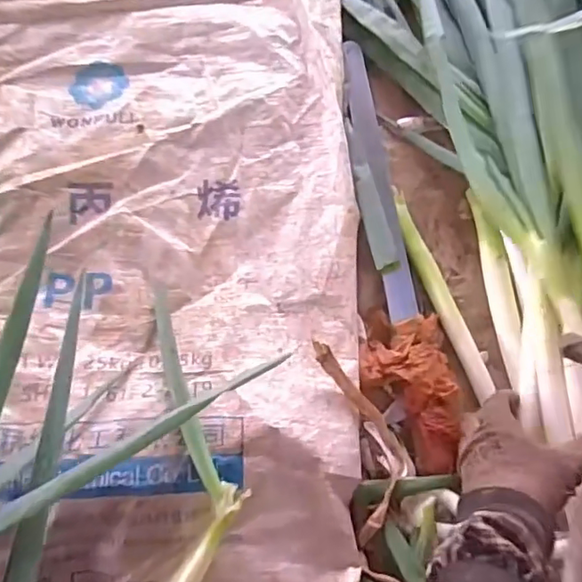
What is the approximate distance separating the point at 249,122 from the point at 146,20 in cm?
17.8

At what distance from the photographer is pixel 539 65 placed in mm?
520

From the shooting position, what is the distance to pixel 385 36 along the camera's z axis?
0.618 meters

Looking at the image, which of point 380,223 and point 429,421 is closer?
point 429,421

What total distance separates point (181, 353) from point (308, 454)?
0.148m

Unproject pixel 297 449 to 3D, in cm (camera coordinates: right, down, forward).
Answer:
(0.6, 13.8, 48.6)

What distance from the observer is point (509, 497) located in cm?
37.2

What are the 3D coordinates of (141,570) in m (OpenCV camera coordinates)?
(-0.126, 0.236, 0.471)

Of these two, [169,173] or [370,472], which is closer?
[370,472]

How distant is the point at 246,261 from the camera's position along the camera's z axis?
1.882 feet

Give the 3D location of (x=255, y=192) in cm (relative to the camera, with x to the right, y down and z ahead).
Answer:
(-3.7, -10.3, 58.4)

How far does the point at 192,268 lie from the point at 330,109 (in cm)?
22.3

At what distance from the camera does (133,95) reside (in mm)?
613

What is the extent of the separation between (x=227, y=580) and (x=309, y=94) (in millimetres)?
486

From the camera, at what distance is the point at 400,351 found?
1.706 ft

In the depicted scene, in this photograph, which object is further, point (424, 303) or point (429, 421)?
point (424, 303)

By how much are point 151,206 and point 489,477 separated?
401 mm

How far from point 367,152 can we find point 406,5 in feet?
0.675

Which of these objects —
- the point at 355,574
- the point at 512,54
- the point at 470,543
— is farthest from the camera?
the point at 512,54

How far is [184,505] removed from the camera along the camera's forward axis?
475 mm

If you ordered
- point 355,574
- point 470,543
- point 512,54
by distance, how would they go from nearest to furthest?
point 470,543 → point 355,574 → point 512,54

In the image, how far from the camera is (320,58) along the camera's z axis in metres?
0.611

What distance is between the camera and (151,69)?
62.3 centimetres
